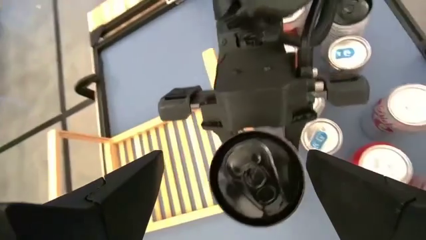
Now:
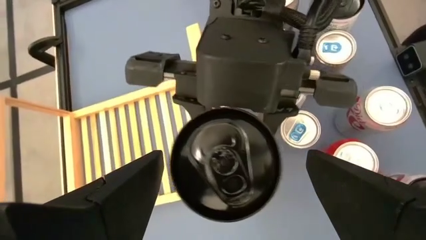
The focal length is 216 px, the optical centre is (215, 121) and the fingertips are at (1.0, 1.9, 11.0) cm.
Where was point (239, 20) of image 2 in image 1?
[244, 51]
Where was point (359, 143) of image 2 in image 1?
[387, 145]
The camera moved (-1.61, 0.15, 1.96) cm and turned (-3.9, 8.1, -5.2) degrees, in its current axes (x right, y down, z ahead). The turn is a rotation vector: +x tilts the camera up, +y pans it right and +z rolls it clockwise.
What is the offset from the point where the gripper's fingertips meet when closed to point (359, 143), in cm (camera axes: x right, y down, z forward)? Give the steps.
Match in image 1: (387, 145)
Lens distortion: small
Without the rotation = (387, 145) rotated by (3.9, -8.1, 5.2) degrees = (339, 141)
Parallax in x = 339 - 359 = -20 px
Pixels from centre = 339 - 215 = 124 px
Depth = (focal length × move right - pixels from centre × move ahead) / parallax = (216 × (-1.61) - 124 × 1.96) / (-20) = (-347.76 - 243.04) / (-20) = -590.8 / (-20) = 29.5 cm
Right of the camera ≈ 20.0 cm
Down from the camera ≈ 3.0 cm
Offset = (right, down, depth) - fingertips = (20.0, 3.0, 29.5) - (1.0, 1.9, 11.0) = (19.0, 1.1, 18.5) cm
Between the fingers? no
